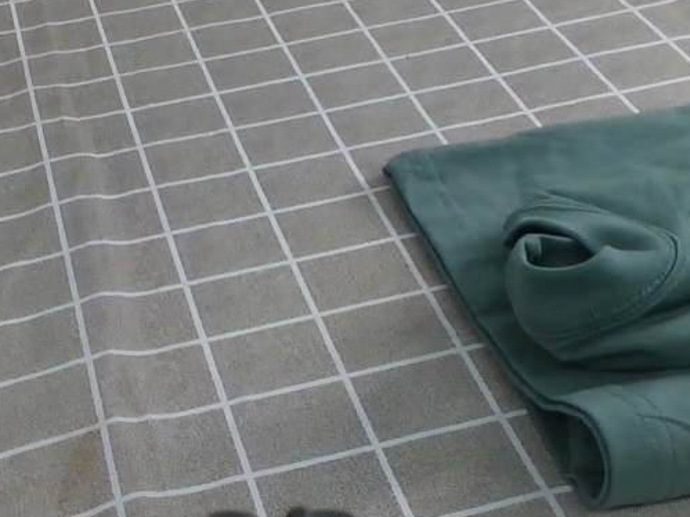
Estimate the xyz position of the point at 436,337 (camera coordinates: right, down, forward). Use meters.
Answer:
(0.036, 0.031, 0.494)

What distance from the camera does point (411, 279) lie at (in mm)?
523

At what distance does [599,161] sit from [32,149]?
0.28 meters

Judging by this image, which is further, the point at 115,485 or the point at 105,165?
the point at 105,165

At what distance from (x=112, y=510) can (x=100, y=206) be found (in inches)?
7.43

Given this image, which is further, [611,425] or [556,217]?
[556,217]

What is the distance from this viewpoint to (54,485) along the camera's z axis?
0.44 m

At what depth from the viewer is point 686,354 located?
17.19 inches

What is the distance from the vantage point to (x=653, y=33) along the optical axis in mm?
680

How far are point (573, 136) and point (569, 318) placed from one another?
17.9 centimetres

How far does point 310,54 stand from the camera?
67.8 centimetres

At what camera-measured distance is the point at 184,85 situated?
0.66 m

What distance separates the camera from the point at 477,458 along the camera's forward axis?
0.44 metres

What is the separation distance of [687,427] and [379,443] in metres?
0.11

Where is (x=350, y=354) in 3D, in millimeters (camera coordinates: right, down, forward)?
(2, 38, 488)

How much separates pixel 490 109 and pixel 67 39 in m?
0.25

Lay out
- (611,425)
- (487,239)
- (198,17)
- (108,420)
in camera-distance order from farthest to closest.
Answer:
(198,17) → (487,239) → (108,420) → (611,425)

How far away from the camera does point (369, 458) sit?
444 mm

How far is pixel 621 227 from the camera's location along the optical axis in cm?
46.1

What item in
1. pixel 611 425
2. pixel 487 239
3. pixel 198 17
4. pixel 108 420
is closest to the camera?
pixel 611 425

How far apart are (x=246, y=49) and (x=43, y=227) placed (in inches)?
7.07

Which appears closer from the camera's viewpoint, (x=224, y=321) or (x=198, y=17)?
(x=224, y=321)

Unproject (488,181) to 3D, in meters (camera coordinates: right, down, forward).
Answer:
(0.064, -0.034, 0.564)
